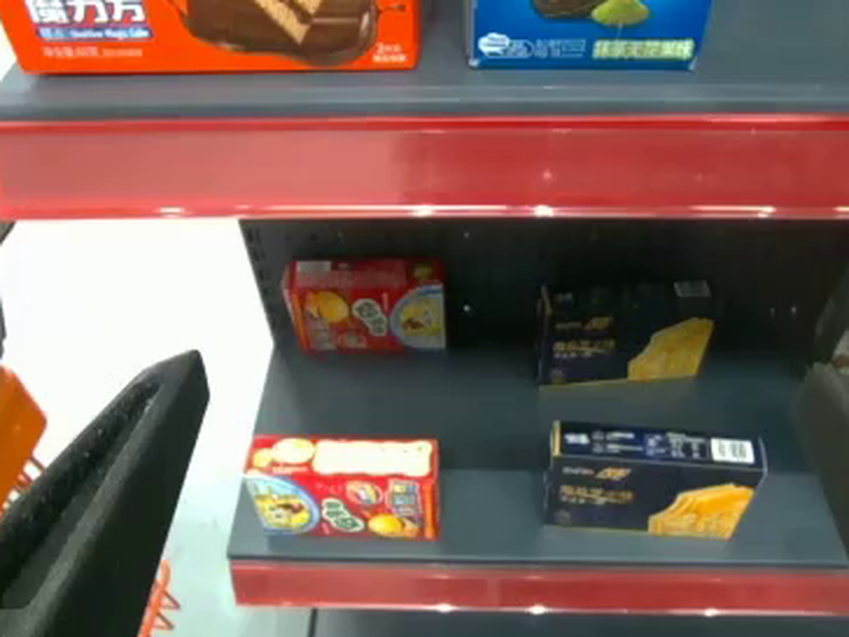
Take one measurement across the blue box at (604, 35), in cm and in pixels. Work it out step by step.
Real size: about 9.0 cm
Opposite edges: (469, 35), (703, 35)
Apparent size = 703 - 469 = 234 px
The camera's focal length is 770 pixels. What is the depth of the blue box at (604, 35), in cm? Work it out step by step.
Distance from the camera = focal length * real size / apparent size = 770 * 9.0 / 234 = 29.6 cm
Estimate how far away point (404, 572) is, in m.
0.625
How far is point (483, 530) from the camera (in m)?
0.648
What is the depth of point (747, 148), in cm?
29.2
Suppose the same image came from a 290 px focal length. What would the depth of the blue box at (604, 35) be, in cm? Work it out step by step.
Distance from the camera = focal length * real size / apparent size = 290 * 9.0 / 234 = 11.2 cm
